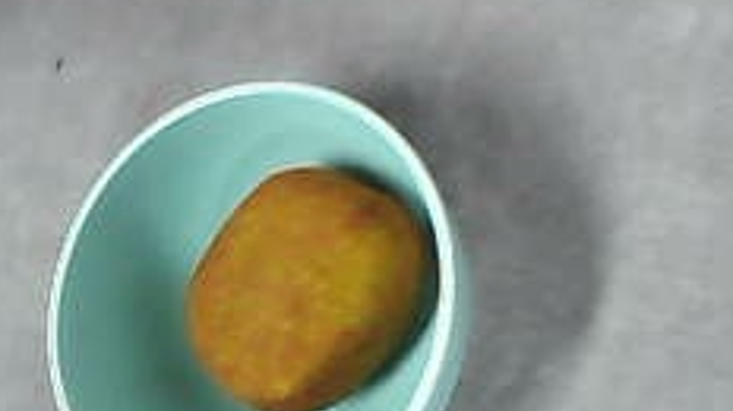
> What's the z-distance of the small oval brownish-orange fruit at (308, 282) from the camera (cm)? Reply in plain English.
The z-distance from the camera to the small oval brownish-orange fruit at (308, 282) is 37.5 cm.
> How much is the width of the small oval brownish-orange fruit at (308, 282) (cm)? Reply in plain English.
Side to side, the width of the small oval brownish-orange fruit at (308, 282) is about 5.8 cm.
